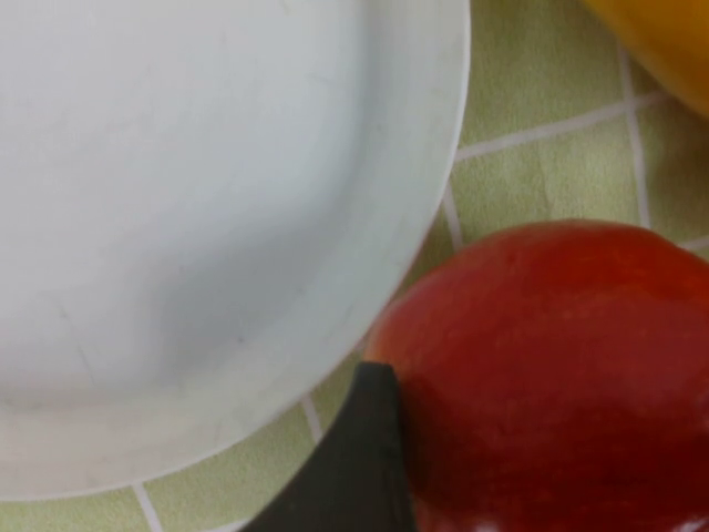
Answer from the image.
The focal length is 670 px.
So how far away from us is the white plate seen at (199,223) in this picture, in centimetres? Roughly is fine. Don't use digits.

fifteen centimetres

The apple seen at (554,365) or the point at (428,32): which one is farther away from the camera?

the point at (428,32)

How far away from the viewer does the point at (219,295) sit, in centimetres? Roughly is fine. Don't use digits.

sixteen centimetres

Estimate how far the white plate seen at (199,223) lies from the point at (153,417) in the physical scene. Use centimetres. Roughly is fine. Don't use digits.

five centimetres

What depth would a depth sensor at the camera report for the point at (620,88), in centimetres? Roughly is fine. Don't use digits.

sixteen centimetres

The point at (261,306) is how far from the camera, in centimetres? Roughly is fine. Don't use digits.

sixteen centimetres

